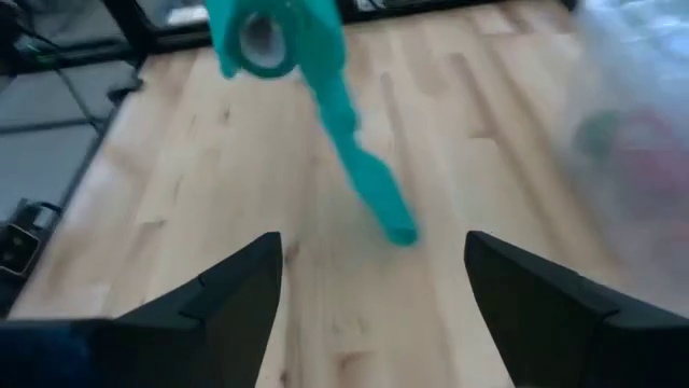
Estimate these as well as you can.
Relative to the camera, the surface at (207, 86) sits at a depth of 569 millimeters.
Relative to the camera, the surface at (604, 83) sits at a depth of 281 millimeters.
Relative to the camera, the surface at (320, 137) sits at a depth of 458 millimeters.
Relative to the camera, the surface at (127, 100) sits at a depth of 572 millimeters.
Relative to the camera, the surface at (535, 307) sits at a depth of 73 millimeters.
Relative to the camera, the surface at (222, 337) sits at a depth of 63 millimeters.
